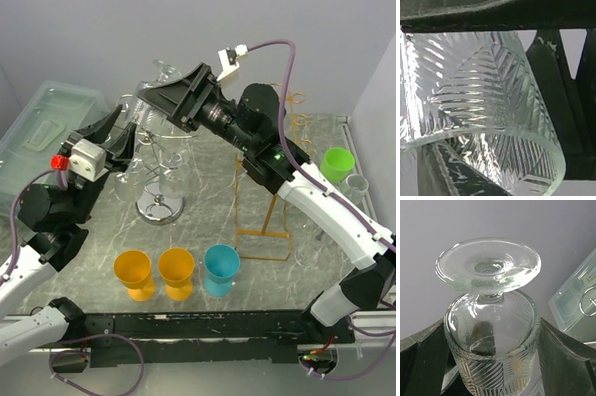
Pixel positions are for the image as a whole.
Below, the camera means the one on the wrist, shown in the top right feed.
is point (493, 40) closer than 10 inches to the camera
yes
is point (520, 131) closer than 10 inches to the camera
yes
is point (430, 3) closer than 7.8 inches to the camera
yes
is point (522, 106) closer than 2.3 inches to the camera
no
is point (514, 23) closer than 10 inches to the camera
yes
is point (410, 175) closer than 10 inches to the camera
yes
